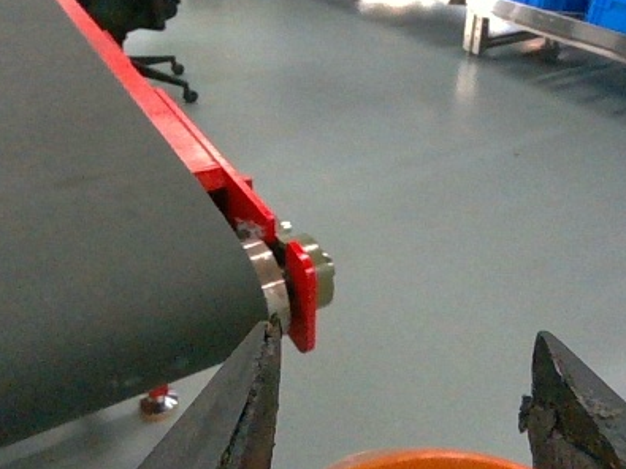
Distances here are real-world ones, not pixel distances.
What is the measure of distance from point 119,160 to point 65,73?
0.280m

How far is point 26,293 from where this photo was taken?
17.94 inches

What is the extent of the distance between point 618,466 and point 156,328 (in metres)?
0.416

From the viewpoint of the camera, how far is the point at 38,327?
43.4 cm

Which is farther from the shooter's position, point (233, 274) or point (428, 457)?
point (233, 274)

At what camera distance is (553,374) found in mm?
89

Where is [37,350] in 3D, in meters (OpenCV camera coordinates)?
(-0.181, 0.076, 0.426)

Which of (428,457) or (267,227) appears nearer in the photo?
(428,457)

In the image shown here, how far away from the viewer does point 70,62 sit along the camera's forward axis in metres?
0.861

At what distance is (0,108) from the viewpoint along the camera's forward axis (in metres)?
0.730

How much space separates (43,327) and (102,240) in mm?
96

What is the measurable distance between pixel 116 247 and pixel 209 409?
445 millimetres

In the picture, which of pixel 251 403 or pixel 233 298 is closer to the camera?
pixel 251 403

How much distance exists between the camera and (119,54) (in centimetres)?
88.3

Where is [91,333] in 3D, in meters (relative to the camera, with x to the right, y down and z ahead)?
(-0.151, 0.067, 0.441)

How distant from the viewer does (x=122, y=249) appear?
50.1 centimetres

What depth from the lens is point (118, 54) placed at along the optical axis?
0.883 metres

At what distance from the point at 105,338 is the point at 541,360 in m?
0.395

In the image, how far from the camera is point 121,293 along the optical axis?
18.22 inches

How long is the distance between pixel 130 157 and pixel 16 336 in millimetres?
246

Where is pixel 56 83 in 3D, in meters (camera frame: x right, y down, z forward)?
(-0.322, -0.190, 0.794)
